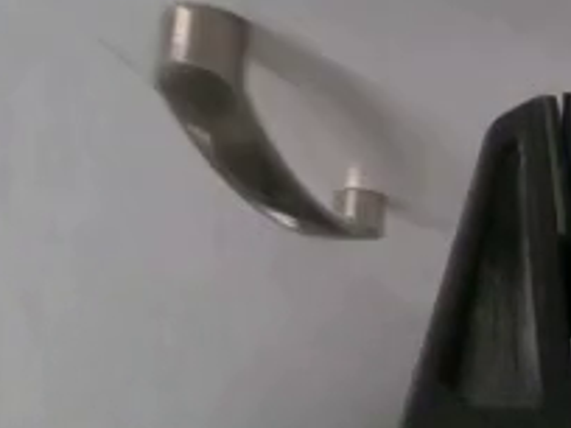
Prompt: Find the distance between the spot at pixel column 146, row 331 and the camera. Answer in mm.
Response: 1020 millimetres from the camera.

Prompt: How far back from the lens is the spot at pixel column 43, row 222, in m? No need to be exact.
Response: 1.09 metres from the camera.

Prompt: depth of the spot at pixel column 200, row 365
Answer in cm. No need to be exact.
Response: 99 centimetres from the camera.

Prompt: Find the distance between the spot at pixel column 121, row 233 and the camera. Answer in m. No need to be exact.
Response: That's 1.05 metres.

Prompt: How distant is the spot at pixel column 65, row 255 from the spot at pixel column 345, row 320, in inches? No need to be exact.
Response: Looks like 13 inches.

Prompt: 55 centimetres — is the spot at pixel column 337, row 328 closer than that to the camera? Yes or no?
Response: no

